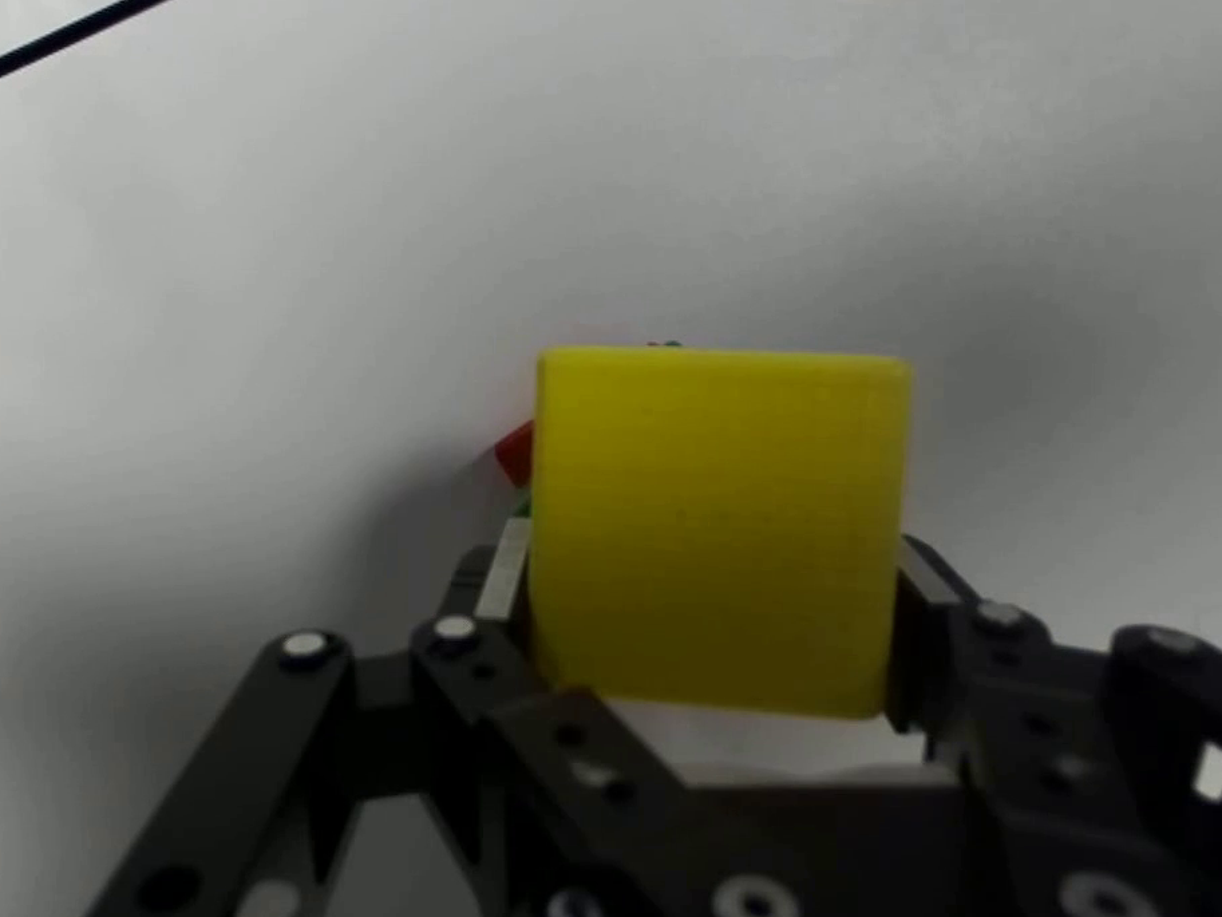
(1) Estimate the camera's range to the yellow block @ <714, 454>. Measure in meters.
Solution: 0.135
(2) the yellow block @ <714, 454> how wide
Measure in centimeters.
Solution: 5.3
